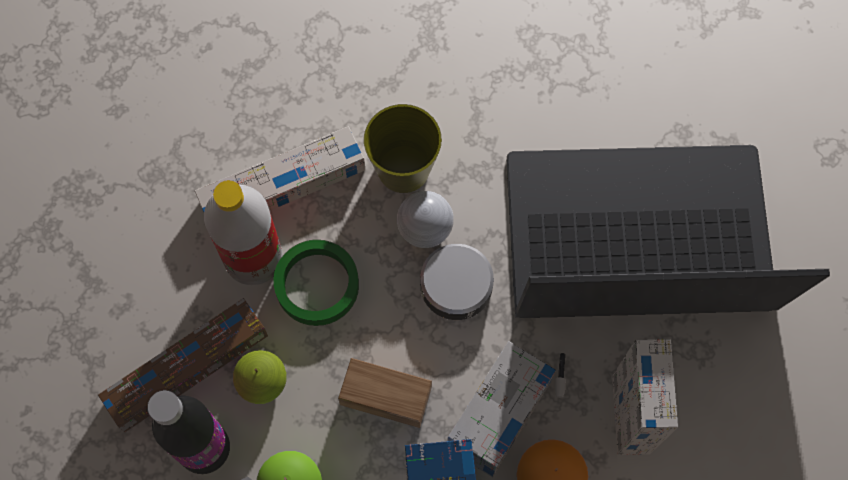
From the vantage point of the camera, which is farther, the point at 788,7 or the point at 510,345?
the point at 788,7

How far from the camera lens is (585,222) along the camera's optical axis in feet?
4.860

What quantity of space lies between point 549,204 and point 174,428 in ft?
1.736

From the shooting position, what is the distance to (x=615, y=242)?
1473 millimetres

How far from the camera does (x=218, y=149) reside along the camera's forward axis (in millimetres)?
1525

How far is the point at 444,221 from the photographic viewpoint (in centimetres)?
143.5

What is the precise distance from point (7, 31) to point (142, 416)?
53.7cm

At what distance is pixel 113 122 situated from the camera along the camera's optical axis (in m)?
1.536

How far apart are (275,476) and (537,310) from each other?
0.343 m

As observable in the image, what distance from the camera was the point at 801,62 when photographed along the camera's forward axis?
5.137 ft

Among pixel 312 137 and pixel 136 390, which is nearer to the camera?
pixel 136 390

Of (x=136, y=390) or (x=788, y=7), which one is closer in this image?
(x=136, y=390)

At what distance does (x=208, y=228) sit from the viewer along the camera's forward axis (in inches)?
52.53

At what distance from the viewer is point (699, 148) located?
4.967 feet

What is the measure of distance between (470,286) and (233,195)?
0.307 metres

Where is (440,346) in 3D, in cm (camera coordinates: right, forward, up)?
(1.9, 144.4, -12.3)

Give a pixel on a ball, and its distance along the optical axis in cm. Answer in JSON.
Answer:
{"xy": [425, 219], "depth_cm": 142.7}

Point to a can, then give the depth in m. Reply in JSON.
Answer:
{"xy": [456, 281], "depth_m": 1.434}

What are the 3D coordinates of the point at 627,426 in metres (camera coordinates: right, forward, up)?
(0.217, 1.333, -0.199)
